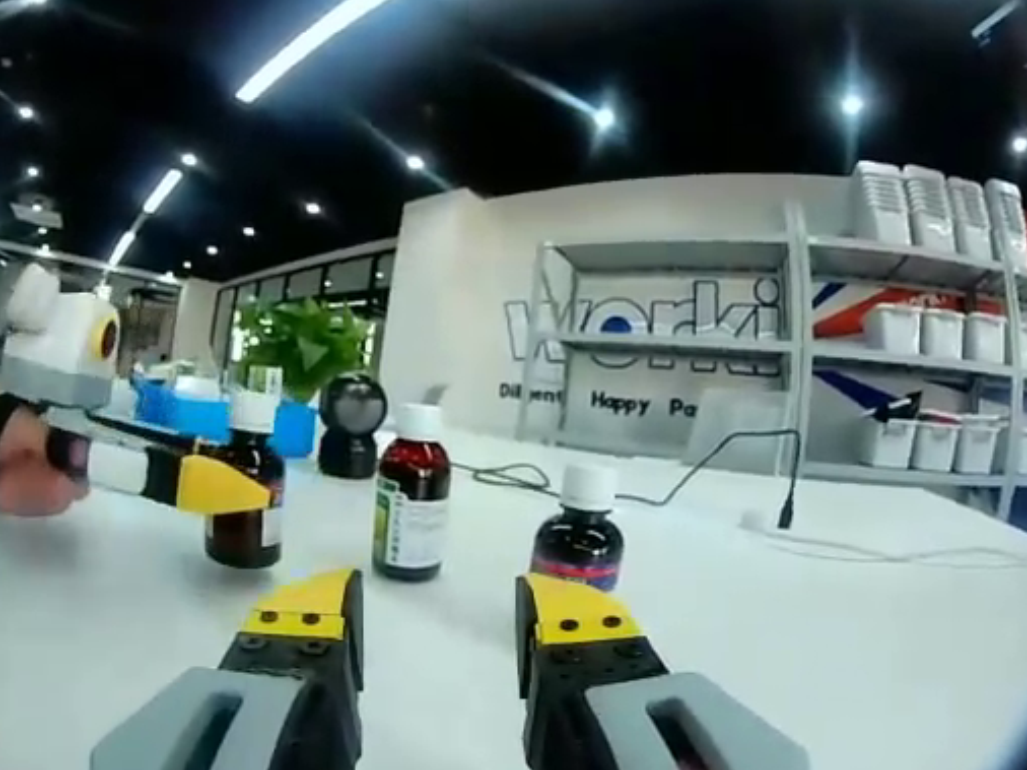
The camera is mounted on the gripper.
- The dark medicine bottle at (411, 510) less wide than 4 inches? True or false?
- True.
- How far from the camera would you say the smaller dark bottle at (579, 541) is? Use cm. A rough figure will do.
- Approximately 19 centimetres.
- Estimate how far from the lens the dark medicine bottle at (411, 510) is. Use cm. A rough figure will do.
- Maybe 25 centimetres.
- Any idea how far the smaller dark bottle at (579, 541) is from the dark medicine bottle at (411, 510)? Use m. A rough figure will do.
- About 0.11 metres.
